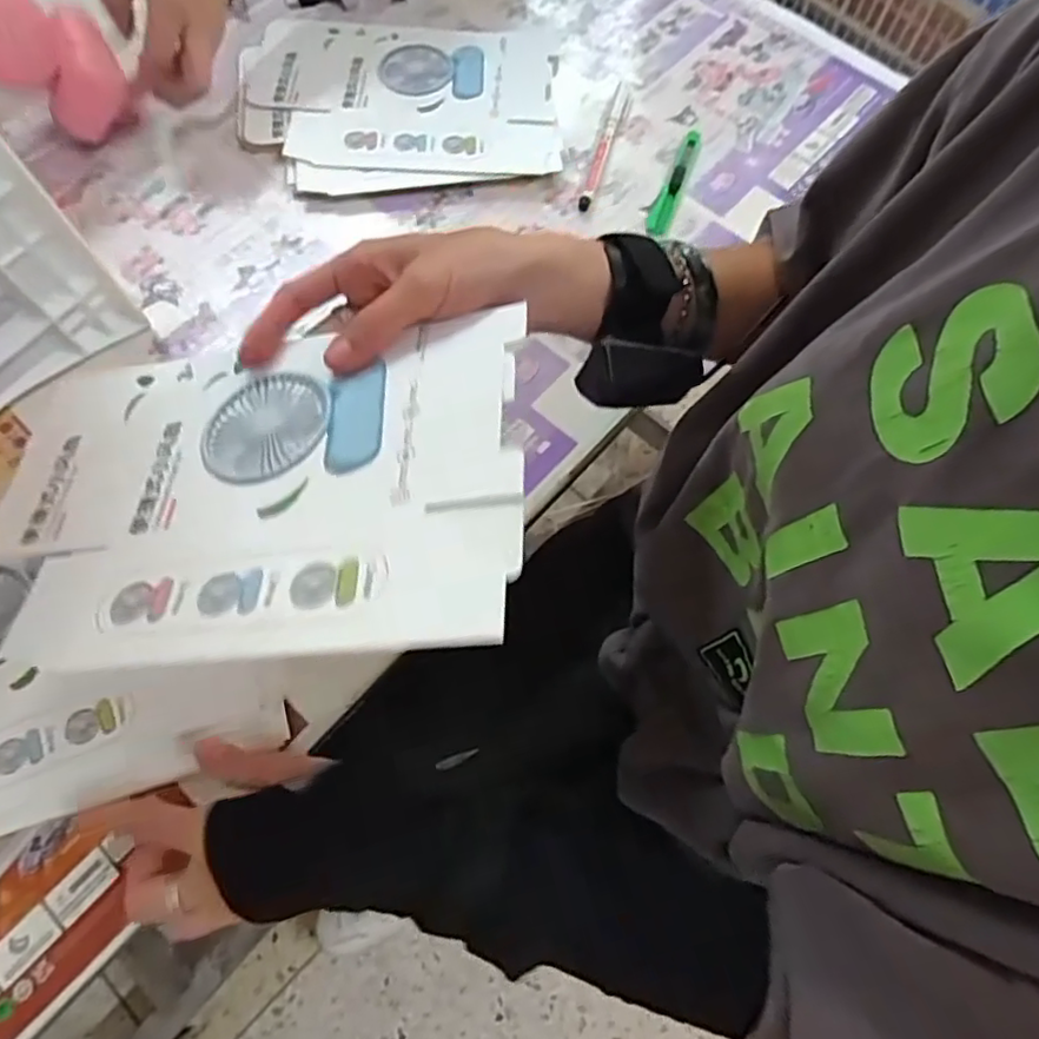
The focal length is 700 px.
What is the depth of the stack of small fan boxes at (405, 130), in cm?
59.1
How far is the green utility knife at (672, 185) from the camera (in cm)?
57.2
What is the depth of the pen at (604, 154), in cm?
58.2
